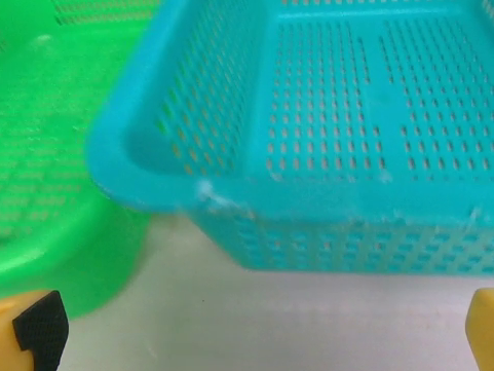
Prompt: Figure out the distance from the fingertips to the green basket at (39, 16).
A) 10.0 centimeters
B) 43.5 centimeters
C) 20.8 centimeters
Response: B) 43.5 centimeters

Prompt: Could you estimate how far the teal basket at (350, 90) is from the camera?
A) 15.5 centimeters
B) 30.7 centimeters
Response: B) 30.7 centimeters

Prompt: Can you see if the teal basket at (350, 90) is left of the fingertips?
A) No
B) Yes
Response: A) No

